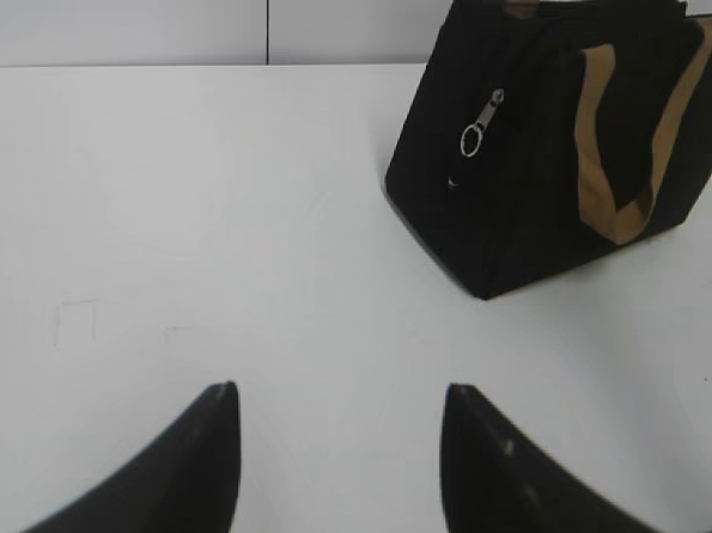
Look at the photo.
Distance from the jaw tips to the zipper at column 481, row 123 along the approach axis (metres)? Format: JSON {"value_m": 0.286}
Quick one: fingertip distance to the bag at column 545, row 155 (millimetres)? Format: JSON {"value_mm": 288}
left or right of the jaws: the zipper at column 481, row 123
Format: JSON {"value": "right"}
